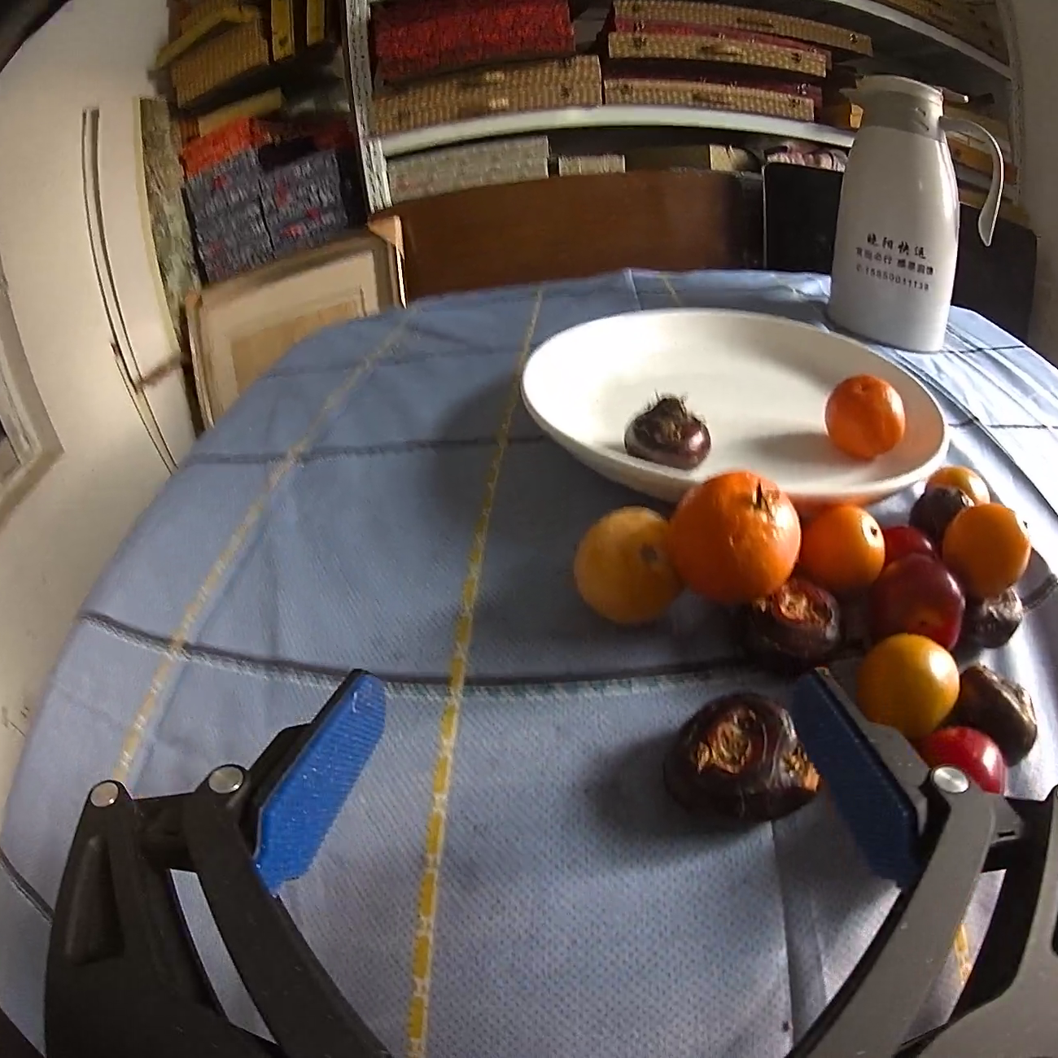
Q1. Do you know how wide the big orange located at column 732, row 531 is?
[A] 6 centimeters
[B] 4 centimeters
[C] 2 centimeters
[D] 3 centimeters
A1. B

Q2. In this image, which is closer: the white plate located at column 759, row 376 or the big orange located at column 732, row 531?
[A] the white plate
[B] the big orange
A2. B

